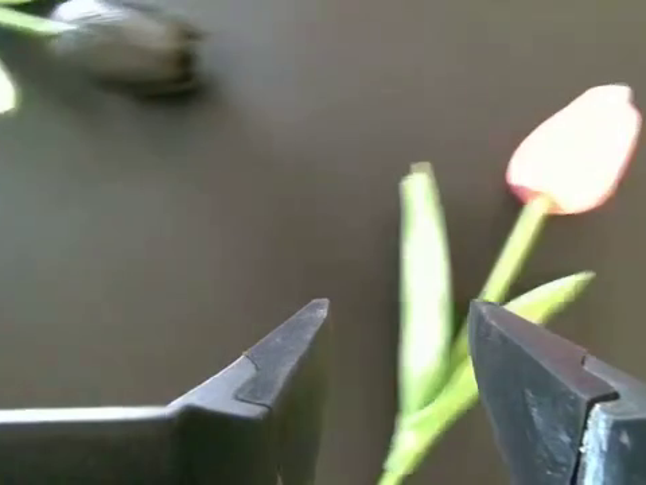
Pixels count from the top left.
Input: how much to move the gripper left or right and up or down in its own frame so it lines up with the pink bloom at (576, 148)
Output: 2.5 inches right, 1.3 inches up
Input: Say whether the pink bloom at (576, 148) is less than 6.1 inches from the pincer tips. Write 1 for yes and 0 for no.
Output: 1
